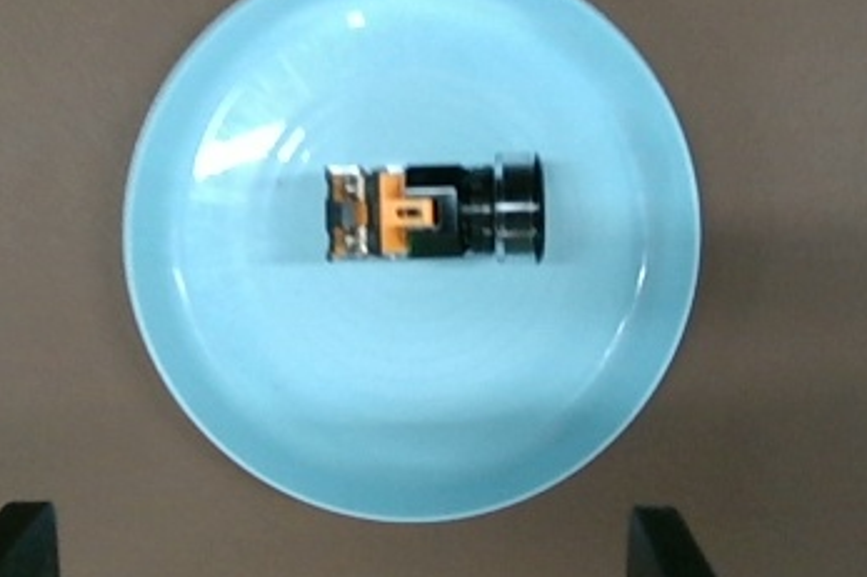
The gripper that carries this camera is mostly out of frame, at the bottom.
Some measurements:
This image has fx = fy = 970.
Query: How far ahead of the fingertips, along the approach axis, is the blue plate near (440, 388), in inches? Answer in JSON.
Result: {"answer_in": 6.3}
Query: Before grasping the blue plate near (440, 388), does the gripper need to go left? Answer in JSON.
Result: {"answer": false}
